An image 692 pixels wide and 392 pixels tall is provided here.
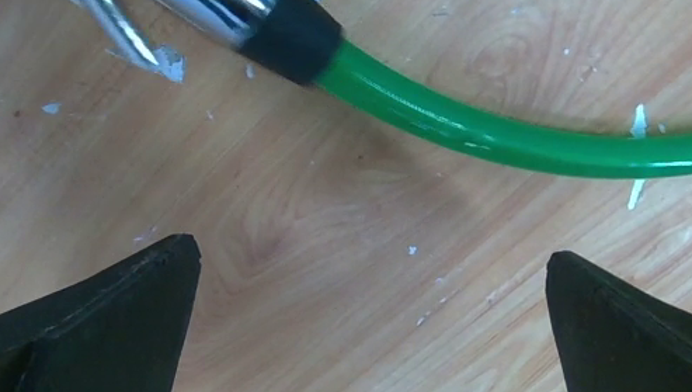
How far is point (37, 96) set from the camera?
145 millimetres

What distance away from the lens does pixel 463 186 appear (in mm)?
173

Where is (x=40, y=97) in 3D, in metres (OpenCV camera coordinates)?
(-0.072, -0.023, 0.145)

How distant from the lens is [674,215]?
18.9 centimetres

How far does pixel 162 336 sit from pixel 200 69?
6.3 cm

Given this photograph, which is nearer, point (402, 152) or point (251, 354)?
point (402, 152)

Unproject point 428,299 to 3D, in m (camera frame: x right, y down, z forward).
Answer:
(0.026, 0.032, 0.188)

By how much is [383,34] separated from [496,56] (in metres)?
0.031

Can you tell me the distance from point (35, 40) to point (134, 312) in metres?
0.070

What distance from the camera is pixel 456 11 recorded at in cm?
15.1

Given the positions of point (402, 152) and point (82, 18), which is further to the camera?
point (402, 152)

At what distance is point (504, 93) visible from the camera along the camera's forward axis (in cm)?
16.2

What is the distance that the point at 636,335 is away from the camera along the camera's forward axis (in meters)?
0.095

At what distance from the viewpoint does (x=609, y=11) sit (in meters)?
0.157

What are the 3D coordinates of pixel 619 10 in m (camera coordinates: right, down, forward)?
(0.073, -0.050, 0.157)

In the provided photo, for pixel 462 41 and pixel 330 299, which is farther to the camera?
pixel 330 299

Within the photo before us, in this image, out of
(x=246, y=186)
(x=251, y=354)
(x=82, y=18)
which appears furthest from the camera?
(x=251, y=354)

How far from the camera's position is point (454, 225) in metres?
0.178

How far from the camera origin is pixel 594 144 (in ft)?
0.546

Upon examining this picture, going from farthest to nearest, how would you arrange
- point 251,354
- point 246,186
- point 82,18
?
point 251,354 → point 246,186 → point 82,18

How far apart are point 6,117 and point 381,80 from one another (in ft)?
0.294

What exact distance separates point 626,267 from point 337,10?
4.96 inches

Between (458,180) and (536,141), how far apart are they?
0.080ft
